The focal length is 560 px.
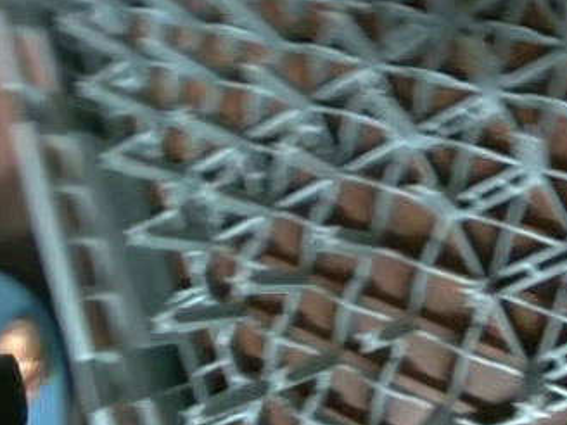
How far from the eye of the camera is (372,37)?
365 mm

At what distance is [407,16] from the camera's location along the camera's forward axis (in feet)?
1.15

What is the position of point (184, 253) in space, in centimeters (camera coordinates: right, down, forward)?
(-7.2, 2.9, 41.4)

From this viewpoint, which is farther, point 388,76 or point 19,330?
point 19,330

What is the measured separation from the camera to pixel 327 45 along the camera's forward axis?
0.38 metres

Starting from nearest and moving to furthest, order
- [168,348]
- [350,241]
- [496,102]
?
[496,102]
[350,241]
[168,348]

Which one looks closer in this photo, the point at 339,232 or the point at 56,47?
the point at 339,232

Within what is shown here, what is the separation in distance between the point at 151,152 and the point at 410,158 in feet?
0.65

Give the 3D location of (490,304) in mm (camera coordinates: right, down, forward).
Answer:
(117, 52, 313)

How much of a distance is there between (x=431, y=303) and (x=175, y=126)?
0.749 ft

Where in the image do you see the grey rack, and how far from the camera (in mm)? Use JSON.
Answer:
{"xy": [334, 183], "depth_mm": 364}

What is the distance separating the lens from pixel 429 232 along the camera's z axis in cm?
33.8

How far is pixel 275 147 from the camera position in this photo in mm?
386

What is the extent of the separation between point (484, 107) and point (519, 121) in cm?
2.1

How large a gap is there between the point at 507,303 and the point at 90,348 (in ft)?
0.79

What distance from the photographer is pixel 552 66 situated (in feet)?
1.03

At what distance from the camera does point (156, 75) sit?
44.4cm

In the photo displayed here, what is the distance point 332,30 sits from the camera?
1.233 feet
